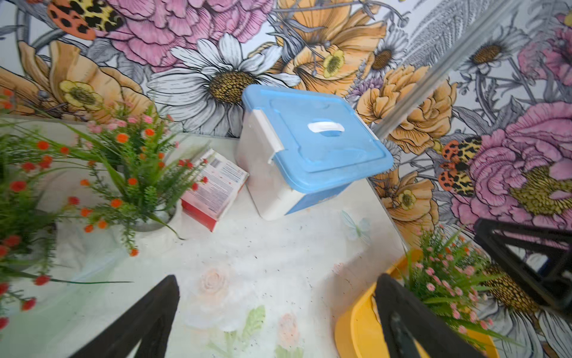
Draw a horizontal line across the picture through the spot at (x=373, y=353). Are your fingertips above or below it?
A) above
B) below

A)

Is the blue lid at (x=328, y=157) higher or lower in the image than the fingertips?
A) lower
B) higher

B)

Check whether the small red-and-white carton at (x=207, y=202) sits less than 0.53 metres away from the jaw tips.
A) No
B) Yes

B)

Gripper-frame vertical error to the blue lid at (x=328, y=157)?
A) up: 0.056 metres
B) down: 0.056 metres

B)

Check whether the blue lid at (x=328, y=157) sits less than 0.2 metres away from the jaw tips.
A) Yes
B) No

B)

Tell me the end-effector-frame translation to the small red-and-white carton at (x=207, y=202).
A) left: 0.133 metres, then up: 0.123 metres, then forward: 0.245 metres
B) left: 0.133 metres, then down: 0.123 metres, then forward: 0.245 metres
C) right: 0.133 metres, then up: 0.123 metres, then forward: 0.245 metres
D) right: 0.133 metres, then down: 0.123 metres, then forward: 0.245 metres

B)

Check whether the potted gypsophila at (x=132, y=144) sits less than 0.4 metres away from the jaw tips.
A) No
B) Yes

B)

